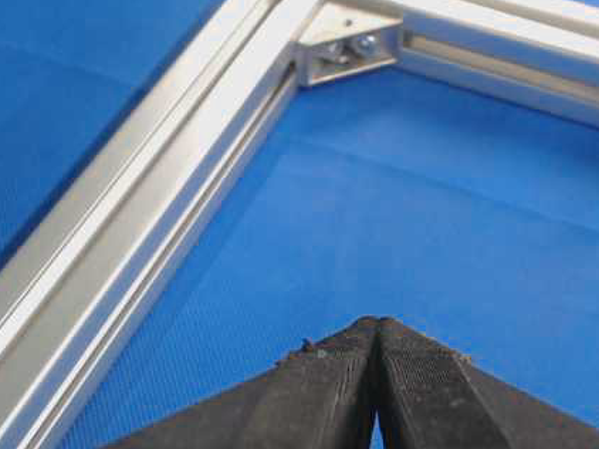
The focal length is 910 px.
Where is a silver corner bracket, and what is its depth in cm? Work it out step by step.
Pixel: (347, 40)
Edges: (349, 6), (349, 76)
Apparent size = 76 - 6 = 70 px
Real size: about 2.4 cm
Depth = focal length * real size / apparent size = 910 * 2.4 / 70 = 31.2 cm
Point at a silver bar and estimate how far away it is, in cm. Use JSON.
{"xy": [91, 293], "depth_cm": 22.8}
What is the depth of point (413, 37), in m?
0.319
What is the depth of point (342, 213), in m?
0.287
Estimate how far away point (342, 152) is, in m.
0.304
